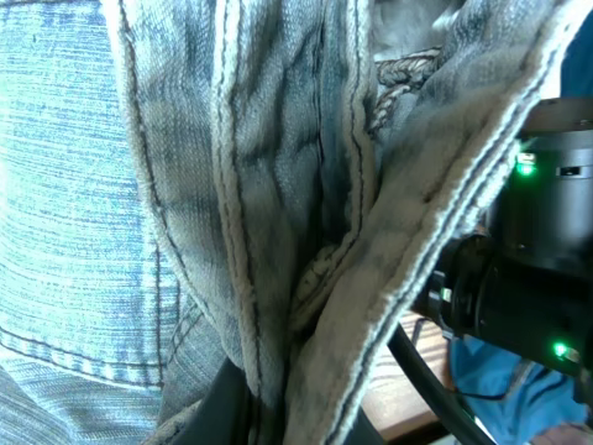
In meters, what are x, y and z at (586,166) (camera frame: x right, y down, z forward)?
(0.105, -0.020, 0.147)

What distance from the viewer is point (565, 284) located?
177mm

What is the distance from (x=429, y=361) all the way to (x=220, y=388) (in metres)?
0.47

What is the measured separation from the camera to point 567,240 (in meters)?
0.16

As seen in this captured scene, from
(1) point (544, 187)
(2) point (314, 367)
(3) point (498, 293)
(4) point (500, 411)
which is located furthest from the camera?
(4) point (500, 411)

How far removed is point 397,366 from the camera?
44.5 cm

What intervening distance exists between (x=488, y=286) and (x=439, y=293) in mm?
26

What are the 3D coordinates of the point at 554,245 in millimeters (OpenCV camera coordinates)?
(104, 9, 164)

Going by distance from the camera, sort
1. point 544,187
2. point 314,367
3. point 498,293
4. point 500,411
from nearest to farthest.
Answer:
point 314,367 → point 544,187 → point 498,293 → point 500,411

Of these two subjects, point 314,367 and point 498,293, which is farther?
point 498,293

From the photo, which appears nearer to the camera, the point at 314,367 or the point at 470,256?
the point at 314,367

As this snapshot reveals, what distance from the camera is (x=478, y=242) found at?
0.691 ft

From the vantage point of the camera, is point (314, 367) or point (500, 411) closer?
point (314, 367)

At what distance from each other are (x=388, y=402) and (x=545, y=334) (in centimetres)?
30.5

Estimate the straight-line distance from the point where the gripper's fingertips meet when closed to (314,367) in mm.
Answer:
18

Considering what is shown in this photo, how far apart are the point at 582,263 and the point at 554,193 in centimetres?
3.3

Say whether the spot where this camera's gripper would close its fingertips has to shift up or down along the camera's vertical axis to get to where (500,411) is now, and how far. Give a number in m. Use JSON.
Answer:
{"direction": "down", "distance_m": 0.238}

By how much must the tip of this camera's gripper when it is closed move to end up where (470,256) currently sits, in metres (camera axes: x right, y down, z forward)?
(0.093, -0.016, 0.114)

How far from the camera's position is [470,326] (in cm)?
21.3

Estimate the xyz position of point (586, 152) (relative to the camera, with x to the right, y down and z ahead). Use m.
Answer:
(0.104, -0.025, 0.145)

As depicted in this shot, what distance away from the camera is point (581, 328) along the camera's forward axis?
171 millimetres

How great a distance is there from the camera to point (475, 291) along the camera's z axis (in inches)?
8.07

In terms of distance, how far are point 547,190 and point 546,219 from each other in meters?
0.01

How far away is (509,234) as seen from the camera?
6.86 inches

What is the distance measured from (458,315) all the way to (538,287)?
4.2cm

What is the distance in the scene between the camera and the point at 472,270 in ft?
0.68
